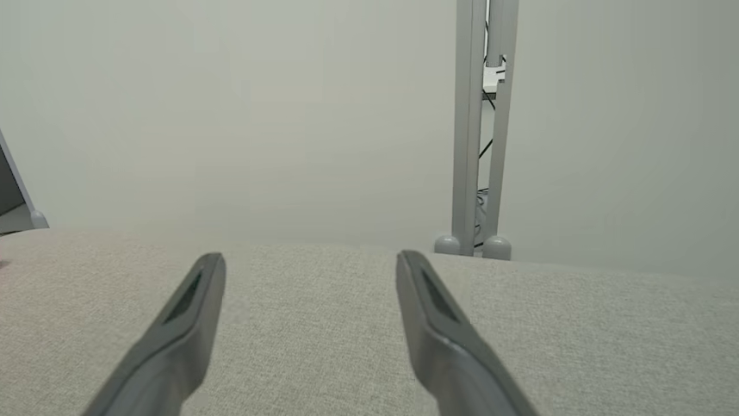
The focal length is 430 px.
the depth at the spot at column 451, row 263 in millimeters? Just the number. 394
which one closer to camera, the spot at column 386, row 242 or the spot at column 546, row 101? spot at column 546, row 101
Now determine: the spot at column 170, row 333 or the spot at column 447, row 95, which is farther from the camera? spot at column 447, row 95
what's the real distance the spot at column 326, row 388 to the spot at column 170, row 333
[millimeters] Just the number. 192
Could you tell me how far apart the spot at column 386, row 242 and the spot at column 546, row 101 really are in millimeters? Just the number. 314
